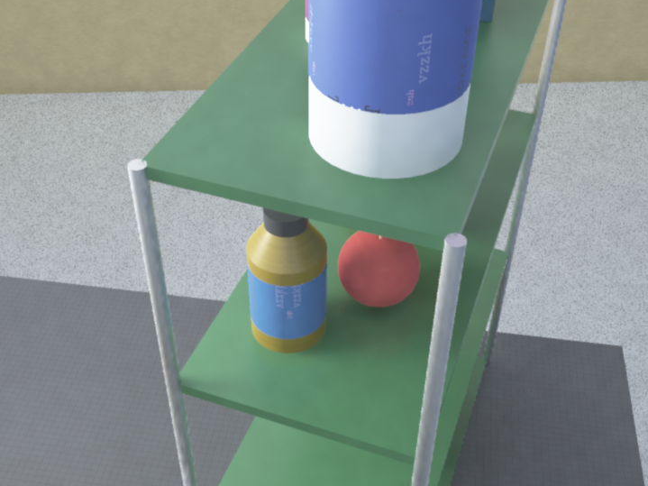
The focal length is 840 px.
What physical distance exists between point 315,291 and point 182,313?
0.613 m

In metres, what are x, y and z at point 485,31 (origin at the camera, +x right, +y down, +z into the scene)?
(0.111, -0.146, 0.580)

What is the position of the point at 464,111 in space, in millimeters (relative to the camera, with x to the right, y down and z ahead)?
(76, -71, 452)

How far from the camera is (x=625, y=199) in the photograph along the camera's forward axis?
9.079 feet

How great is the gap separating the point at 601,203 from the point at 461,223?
2480mm

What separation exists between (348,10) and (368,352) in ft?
0.913

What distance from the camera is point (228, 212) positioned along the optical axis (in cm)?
269.7

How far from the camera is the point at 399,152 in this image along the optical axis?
43.8 centimetres

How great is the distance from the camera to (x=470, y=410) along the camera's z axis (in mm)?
1017

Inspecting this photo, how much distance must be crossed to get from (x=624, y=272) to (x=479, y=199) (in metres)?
1.922

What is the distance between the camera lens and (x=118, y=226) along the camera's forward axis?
2637 mm

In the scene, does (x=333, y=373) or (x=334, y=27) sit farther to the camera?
(x=333, y=373)

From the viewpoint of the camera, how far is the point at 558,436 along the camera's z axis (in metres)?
1.001

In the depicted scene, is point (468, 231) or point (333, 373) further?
point (468, 231)

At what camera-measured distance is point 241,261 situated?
251.8 centimetres

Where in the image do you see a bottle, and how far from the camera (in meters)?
(287, 282), 0.552 meters

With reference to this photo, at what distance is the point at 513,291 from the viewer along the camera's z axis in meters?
2.432

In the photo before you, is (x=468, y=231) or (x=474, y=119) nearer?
(x=474, y=119)
